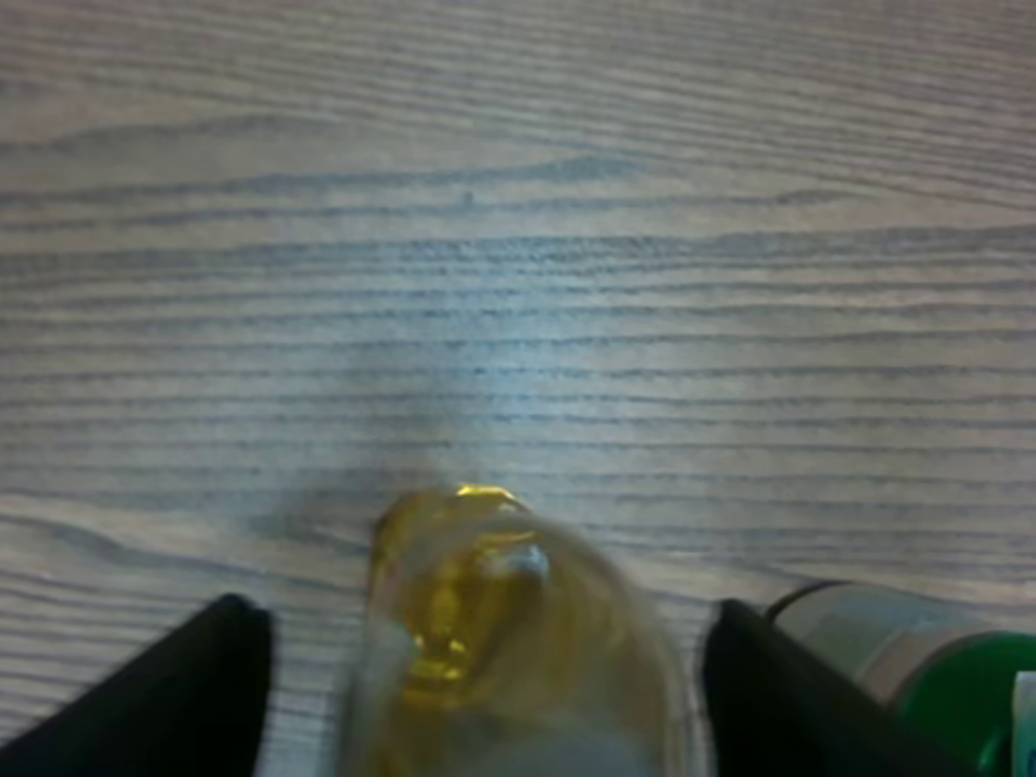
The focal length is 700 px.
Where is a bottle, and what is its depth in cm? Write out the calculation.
Pixel: (519, 678)
Opposite edges: (365, 631), (663, 631)
Size in the image = 663 - 365 = 298 px
Real size: about 8.7 cm
Depth = focal length * real size / size in the image = 700 * 8.7 / 298 = 20.4 cm
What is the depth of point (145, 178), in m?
0.20
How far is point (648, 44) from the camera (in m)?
0.22
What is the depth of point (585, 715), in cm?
19.2
